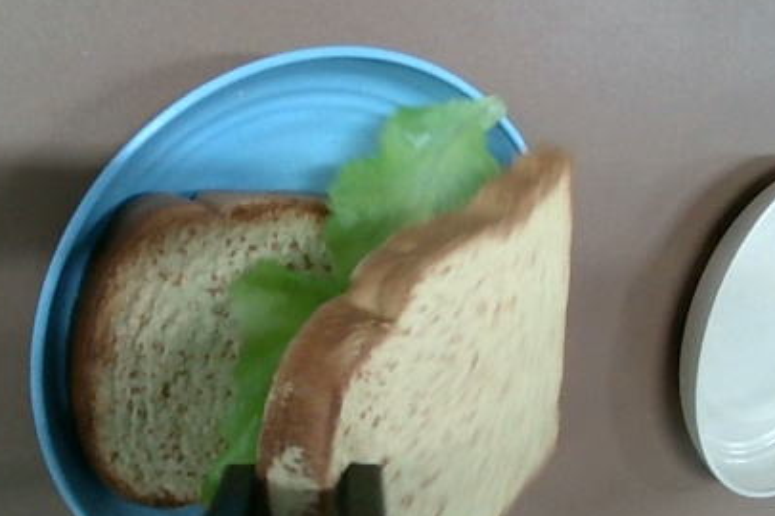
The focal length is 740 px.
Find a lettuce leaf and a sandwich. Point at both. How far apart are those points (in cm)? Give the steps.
Lettuce leaf: pixel (431, 161), depth ~ 20.6 cm
Sandwich: pixel (299, 335), depth ~ 15.9 cm
Offset across the image ~ 5.3 cm
Depth offset = 20.6 - 15.9 = 4.7 cm
Straight-line distance = sqrt(offset across the image**2 + depth offset**2) = sqrt(5.3**2 + 4.7**2) = 7.1 cm
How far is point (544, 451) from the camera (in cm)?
23.7
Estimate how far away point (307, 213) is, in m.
0.241
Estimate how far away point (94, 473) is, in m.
0.236
